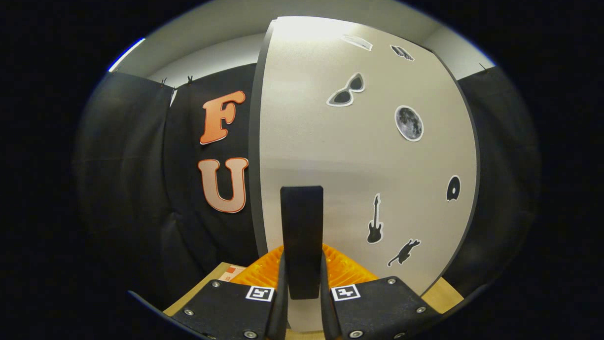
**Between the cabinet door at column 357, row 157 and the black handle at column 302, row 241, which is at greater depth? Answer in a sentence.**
Of the pair the cabinet door at column 357, row 157 and the black handle at column 302, row 241, the one farther out is the cabinet door.

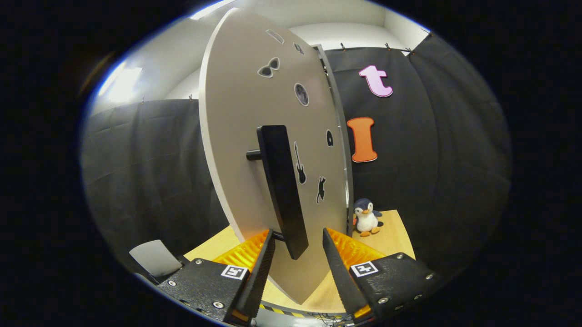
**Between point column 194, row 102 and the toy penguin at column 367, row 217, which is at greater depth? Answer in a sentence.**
Of the pair point column 194, row 102 and the toy penguin at column 367, row 217, the one farther out is point column 194, row 102.

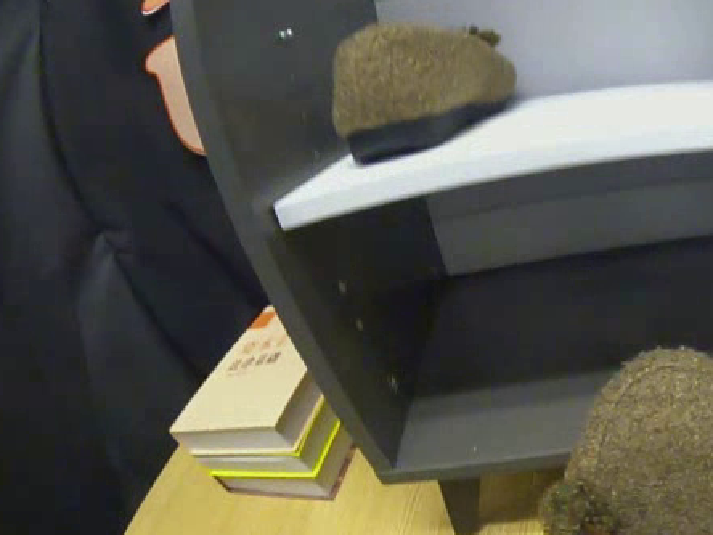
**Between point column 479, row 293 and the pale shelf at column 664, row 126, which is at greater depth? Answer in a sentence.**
Of the pair point column 479, row 293 and the pale shelf at column 664, row 126, the one farther out is point column 479, row 293.

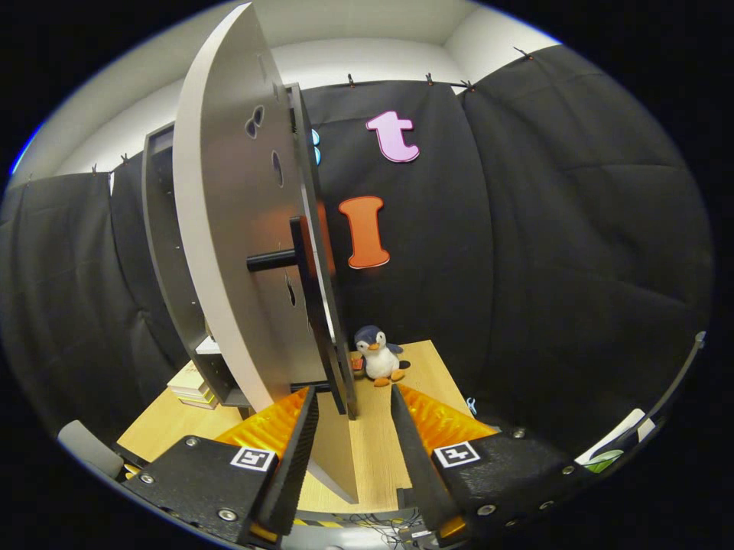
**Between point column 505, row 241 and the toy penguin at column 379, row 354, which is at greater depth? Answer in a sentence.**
Of the pair point column 505, row 241 and the toy penguin at column 379, row 354, the one farther out is point column 505, row 241.

